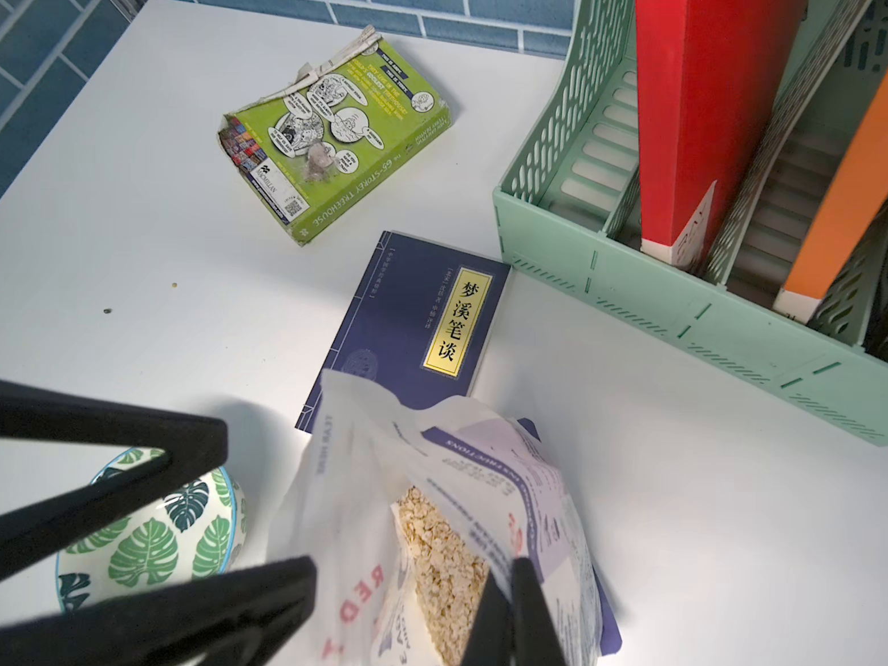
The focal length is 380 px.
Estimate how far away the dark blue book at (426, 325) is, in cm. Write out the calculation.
Physical size ~ 13.2 cm
Edge pixels: (352, 300), (484, 345)
Size in pixels = sqrt((484 - 352)**2 + (345 - 300)**2) = 139 px
Depth = focal length * physical size / size in pixels = 380 * 13.2 / 139 = 36.1 cm
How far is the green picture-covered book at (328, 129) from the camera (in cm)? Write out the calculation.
Physical size ~ 19.7 cm
Edge pixels: (254, 189), (409, 64)
Size in pixels = sqrt((409 - 254)**2 + (189 - 64)**2) = 199 px
Depth = focal length * physical size / size in pixels = 380 * 19.7 / 199 = 37.6 cm
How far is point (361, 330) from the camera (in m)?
0.35
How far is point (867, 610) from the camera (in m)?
0.26
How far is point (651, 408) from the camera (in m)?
0.31
